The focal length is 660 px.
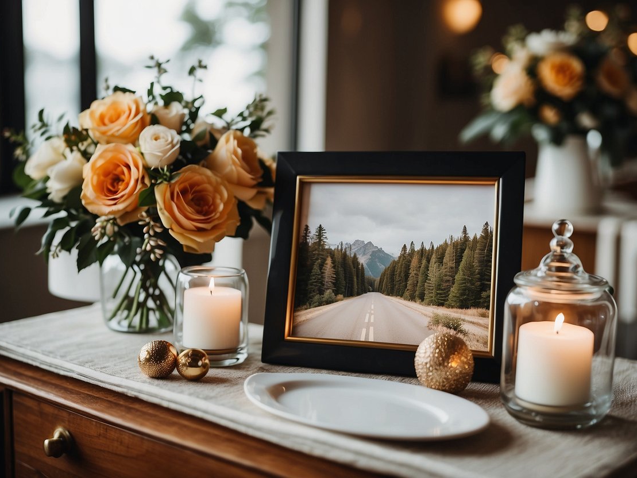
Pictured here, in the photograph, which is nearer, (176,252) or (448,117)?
(176,252)

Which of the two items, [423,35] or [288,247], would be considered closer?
[288,247]

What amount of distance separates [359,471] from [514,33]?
2062 millimetres

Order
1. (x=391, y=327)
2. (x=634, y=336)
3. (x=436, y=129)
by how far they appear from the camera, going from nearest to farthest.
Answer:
(x=391, y=327), (x=634, y=336), (x=436, y=129)

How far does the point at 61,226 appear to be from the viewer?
104 centimetres

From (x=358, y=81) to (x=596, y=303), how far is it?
1991mm

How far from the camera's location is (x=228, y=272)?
97 cm

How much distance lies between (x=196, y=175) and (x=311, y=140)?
5.12ft

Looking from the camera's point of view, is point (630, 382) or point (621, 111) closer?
point (630, 382)

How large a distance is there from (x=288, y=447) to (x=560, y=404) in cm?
30

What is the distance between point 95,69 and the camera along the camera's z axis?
6.52 feet

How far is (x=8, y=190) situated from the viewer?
1.88 m

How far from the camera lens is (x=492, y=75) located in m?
2.90

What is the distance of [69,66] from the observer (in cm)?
194

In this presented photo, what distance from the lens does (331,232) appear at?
3.06 feet

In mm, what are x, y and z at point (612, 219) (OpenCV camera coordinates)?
(1047, -69, 2360)

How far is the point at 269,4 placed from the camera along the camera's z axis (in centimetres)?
243

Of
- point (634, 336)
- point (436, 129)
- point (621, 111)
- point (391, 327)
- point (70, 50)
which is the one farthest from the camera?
point (436, 129)

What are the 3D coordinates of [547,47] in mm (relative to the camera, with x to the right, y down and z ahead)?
(758, -632, 2191)

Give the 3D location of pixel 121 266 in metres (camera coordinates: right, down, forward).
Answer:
(-0.34, 0.05, 1.14)

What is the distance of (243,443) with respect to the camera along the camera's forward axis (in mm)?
740

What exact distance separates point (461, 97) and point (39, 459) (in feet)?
9.89

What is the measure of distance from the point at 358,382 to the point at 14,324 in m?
0.63
